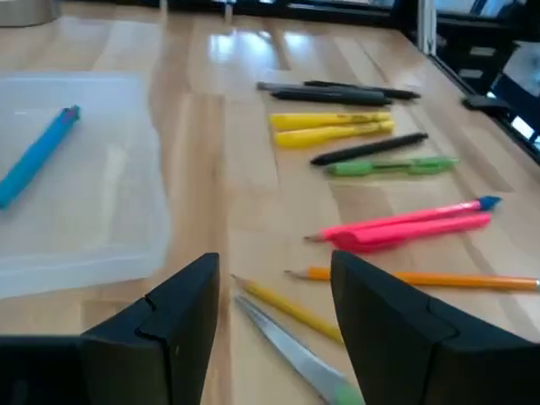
> Determine whether the blue pen at pixel (34, 155) is positioned at a distance of less than 0.42 m from the camera. (Y/N)
Y.
> What distance separates pixel (330, 347) from the camera in m?
0.206
> Is the camera closer to pixel (399, 273) than to pixel (253, 189)? (Y/N)
Y.
> how much behind pixel (87, 245) is pixel (478, 143)
(Unit: m)
0.181
> Depth estimate for pixel (412, 281), please. (Unit: m)
0.248
> Pixel (260, 227) — depth in m?
0.265
